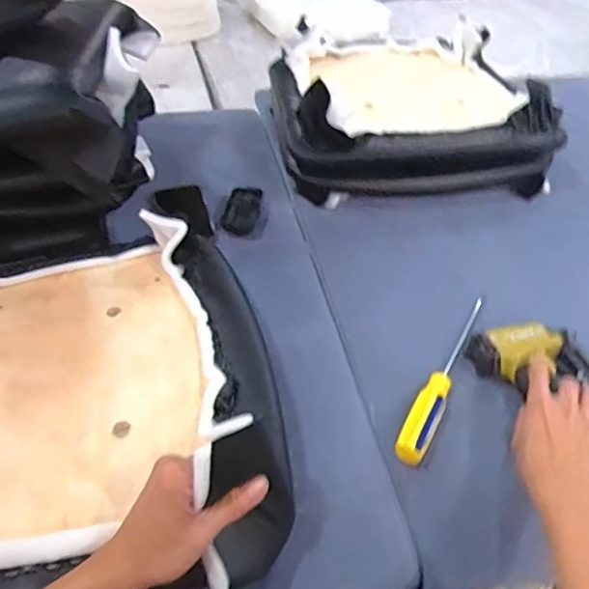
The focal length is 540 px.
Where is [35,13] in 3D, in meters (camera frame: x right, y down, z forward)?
(-0.421, -0.457, 0.871)

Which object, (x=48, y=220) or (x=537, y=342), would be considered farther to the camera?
(x=48, y=220)

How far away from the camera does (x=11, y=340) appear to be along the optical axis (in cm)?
64.4

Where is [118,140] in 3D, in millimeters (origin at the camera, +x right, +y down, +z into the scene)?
(-221, -193, 674)

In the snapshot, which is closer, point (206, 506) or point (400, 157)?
point (206, 506)

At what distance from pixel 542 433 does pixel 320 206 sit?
51.3 cm

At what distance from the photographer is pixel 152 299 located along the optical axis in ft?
2.250

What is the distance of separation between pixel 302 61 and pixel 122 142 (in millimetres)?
540

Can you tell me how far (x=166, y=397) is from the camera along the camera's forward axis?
22.34 inches

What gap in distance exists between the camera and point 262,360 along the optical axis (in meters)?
0.623

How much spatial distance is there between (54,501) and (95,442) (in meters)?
0.063

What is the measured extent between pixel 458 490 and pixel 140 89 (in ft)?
2.044

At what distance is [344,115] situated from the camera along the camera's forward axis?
843 mm

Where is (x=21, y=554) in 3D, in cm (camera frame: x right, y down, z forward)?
(-23.1, 22.0, 45.4)

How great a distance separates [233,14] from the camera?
2.461m

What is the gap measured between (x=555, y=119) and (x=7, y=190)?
894 mm

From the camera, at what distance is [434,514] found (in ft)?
1.749

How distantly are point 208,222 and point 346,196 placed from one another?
23.8 cm

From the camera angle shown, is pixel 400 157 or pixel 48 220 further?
pixel 400 157

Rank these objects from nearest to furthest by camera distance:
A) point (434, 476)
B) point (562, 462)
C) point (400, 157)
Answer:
point (562, 462), point (434, 476), point (400, 157)

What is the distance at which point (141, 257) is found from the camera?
2.465 feet

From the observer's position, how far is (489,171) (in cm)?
93.9

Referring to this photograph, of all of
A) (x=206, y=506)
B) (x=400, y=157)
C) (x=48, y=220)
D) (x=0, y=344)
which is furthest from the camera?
(x=400, y=157)
